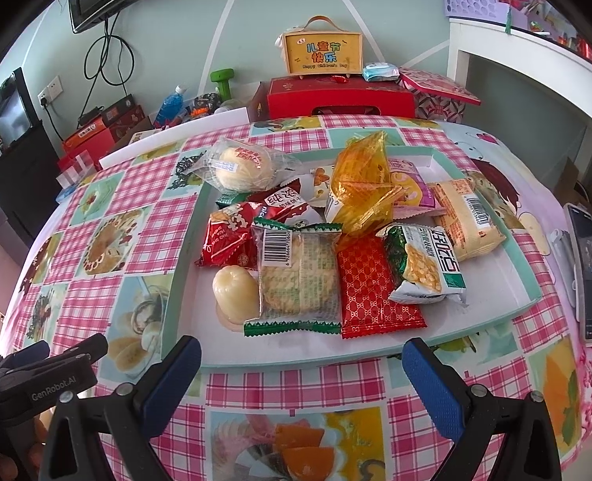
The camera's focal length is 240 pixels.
**How far does the camera sit from the surface at (108, 352)? Use millimeters. Digits only.**
160

**How far do you reckon the surface at (173, 386) is from the surface at (99, 213)? Use millimeters. Digits only.**
406

**How far is the surface at (265, 361) from the surface at (108, 352)? Use millimeters. Digits only.**
159

**How long would a straight line from the surface at (368, 306) to the surface at (190, 347) be? Use millimeters. Digits only.**
117

**Order the surface at (265, 361) and the surface at (190, 347) by distance to the camera: which is closest?**
surface at (190, 347)

**What is the distance between the camera and the surface at (173, 386)? Use millimeters. Digits only.**
70

